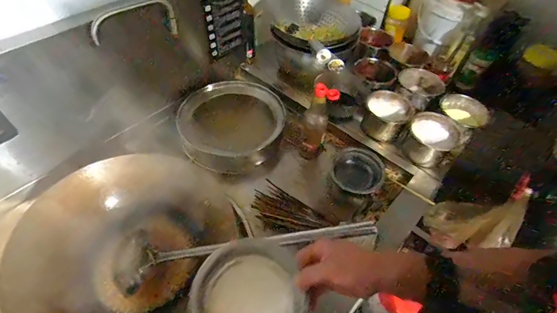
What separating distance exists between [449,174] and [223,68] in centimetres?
74.4

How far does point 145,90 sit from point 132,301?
0.509 meters

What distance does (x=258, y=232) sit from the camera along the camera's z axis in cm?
75.9

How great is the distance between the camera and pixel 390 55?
1.005 metres

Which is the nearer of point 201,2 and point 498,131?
point 498,131

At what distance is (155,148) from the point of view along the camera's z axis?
871mm

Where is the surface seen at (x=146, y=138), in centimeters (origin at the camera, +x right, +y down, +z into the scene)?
(-37.0, -5.0, 85.2)

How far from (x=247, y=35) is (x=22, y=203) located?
0.805 meters

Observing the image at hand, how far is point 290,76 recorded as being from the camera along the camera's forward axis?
1.077 metres

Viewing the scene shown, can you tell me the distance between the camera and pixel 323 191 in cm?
85.2

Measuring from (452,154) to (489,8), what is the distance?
0.426 m

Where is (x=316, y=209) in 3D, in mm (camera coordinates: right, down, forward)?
(109, 149, 860)

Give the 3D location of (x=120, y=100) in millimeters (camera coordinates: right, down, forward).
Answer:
(-402, -143, 776)

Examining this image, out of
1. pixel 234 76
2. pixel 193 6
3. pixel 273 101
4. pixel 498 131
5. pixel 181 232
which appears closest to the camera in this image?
pixel 181 232

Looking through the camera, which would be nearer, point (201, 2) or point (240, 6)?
point (201, 2)

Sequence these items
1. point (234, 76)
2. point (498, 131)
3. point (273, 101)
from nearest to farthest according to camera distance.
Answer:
point (498, 131) < point (273, 101) < point (234, 76)

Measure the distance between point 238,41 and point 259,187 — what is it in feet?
1.712

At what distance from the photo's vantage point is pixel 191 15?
33.37 inches

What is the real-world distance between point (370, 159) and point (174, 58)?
0.603m

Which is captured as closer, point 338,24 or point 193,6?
point 193,6

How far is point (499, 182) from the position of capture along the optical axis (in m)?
0.756

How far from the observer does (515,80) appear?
95.9 centimetres

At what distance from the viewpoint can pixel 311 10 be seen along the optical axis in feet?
3.395
